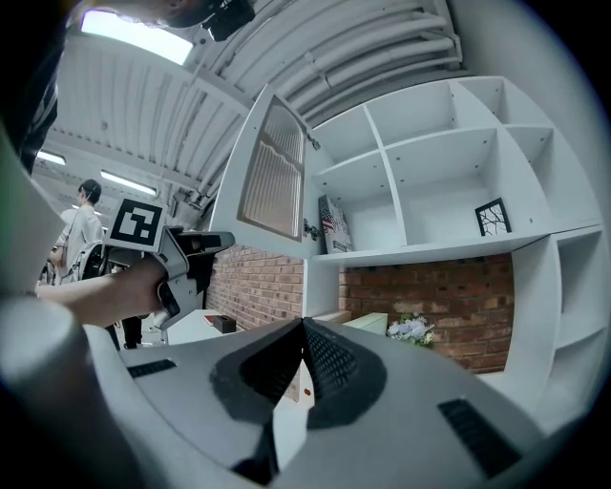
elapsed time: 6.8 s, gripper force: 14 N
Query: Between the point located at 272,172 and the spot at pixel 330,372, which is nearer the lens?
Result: the spot at pixel 330,372
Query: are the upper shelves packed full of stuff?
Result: No, mostly empty.
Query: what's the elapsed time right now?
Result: Elapsed time is 6.8 s.
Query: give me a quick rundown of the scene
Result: A fisheye view over a gripper's jaws shows a white shelving unit against a brick-patterned wall, with a ribbed-panel door on its left. On the left, an arm reaches in near a second gripper-like device carrying a black-and-white square marker. Someone in a light top stands further back under ceiling strip lights.
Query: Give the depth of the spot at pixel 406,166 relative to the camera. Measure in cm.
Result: 39.9 centimetres
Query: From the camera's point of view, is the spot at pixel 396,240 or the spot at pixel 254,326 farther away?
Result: the spot at pixel 254,326
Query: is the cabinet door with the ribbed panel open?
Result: Yes, it's open.
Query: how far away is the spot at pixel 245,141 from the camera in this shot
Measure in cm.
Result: 31.4 centimetres
